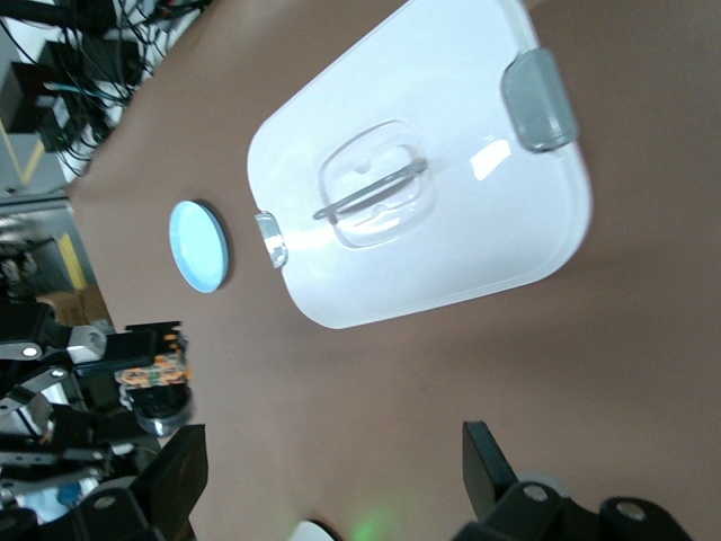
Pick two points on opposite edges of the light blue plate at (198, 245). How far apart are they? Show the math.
True span: about 18.5 cm
Opposite edges: (189, 200), (208, 292)
Apparent span = sqrt((208 - 189)^2 + (292 - 200)^2) = 94 px
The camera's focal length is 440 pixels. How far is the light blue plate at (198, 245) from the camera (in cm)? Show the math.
Depth = focal length * true span / apparent span = 440 * 18.5 / 94 = 86.6 cm
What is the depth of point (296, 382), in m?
0.792
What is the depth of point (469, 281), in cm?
36.2
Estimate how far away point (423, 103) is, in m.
0.346
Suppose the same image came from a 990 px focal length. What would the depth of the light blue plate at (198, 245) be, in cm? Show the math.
Depth = focal length * true span / apparent span = 990 * 18.5 / 94 = 194.8 cm
